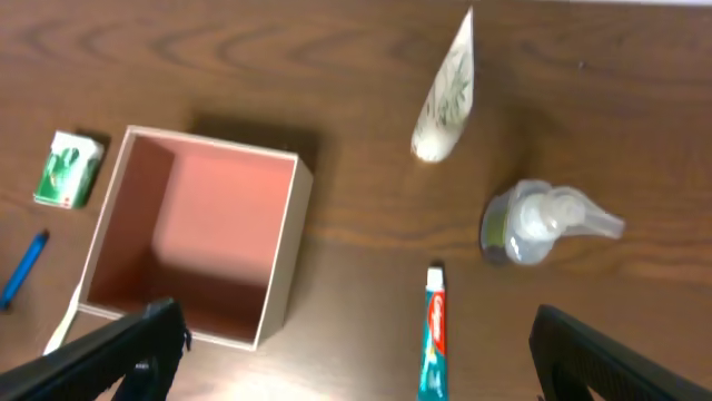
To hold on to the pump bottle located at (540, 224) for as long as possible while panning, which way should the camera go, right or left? right
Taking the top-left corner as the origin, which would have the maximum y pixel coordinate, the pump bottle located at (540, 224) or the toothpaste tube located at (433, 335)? the toothpaste tube
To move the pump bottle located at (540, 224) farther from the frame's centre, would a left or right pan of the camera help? left
